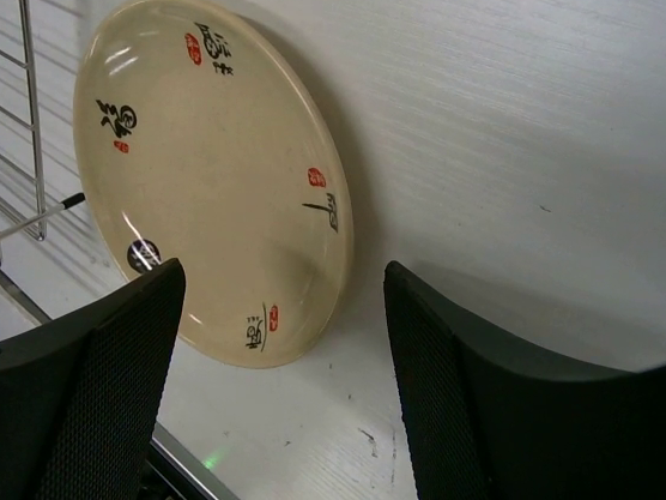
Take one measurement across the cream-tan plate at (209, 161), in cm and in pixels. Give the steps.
Real span: about 14.7 cm
Opposite edges: (125, 3), (301, 354)
Apparent span = sqrt((301 - 125)^2 + (354 - 3)^2) = 393 px
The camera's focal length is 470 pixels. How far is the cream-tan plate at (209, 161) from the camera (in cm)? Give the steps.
Depth = focal length * real span / apparent span = 470 * 14.7 / 393 = 17.6 cm
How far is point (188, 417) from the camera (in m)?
0.294
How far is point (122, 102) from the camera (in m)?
0.208
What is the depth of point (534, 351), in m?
0.080
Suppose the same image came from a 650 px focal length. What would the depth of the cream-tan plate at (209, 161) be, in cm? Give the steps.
Depth = focal length * real span / apparent span = 650 * 14.7 / 393 = 24.3 cm
